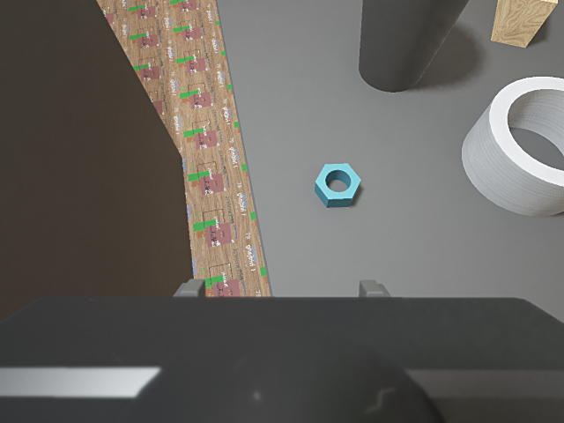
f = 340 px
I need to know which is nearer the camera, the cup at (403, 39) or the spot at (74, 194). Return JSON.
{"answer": "cup at (403, 39)"}

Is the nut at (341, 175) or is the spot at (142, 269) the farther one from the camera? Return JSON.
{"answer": "spot at (142, 269)"}

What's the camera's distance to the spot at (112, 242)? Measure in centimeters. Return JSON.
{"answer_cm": 62.5}

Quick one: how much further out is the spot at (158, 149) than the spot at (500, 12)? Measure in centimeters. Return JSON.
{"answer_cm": 69.6}

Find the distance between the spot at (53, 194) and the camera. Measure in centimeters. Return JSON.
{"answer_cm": 47.7}

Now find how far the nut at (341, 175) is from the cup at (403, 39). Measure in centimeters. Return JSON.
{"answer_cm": 11.8}

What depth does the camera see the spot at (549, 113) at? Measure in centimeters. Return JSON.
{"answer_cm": 29.0}

